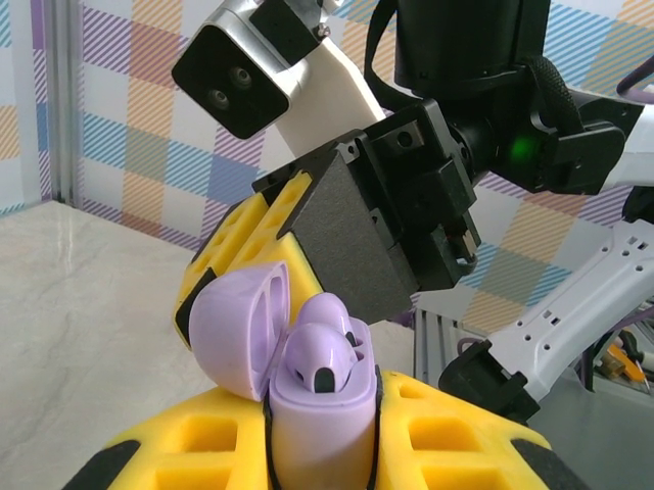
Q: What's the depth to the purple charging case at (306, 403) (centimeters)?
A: around 6.6 centimetres
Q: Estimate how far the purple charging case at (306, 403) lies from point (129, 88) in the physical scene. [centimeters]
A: around 79.4 centimetres
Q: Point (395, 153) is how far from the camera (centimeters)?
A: around 14.7 centimetres
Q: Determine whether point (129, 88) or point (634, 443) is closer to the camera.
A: point (634, 443)
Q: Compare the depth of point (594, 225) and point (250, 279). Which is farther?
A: point (594, 225)
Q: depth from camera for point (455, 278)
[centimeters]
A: around 15.1 centimetres
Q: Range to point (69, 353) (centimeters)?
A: around 45.7 centimetres
